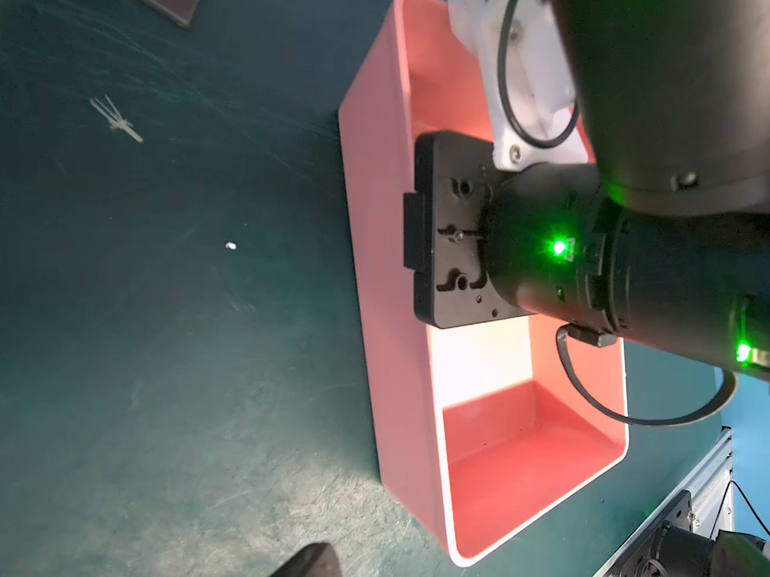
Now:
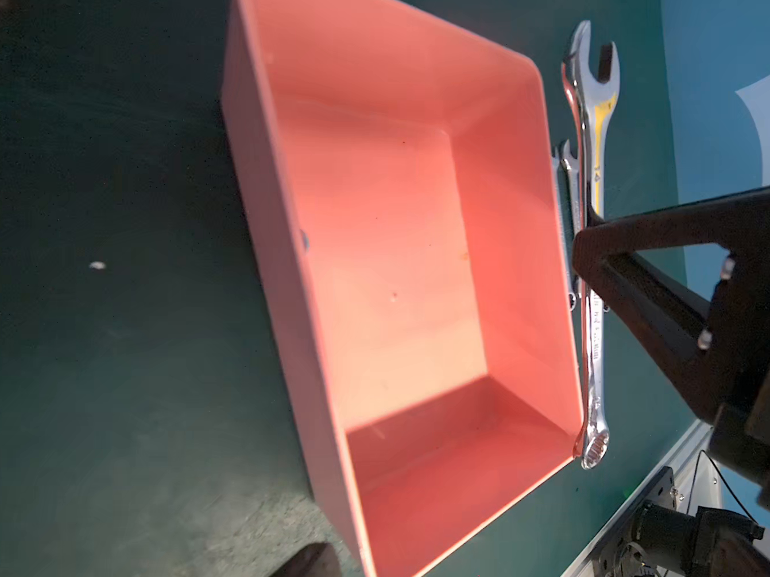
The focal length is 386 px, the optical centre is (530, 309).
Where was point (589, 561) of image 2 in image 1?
[609, 576]
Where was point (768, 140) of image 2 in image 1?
out of view
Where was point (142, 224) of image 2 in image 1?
[268, 214]
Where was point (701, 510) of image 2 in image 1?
[719, 533]
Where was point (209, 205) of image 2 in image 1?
[320, 202]
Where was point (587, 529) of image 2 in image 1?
[609, 543]
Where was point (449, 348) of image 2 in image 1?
[501, 351]
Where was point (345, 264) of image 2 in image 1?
hidden
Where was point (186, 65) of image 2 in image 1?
[314, 80]
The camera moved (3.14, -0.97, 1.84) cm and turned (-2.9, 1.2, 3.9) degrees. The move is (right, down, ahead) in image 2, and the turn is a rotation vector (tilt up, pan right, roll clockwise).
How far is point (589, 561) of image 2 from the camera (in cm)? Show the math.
In image 1: (609, 576)
Lens distortion: small, but non-square pixels can throw off triangulation
Depth ≈ 41.1 cm
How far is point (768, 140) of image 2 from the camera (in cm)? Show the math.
In image 1: out of view, so can't triangulate
Depth ≈ 52.0 cm
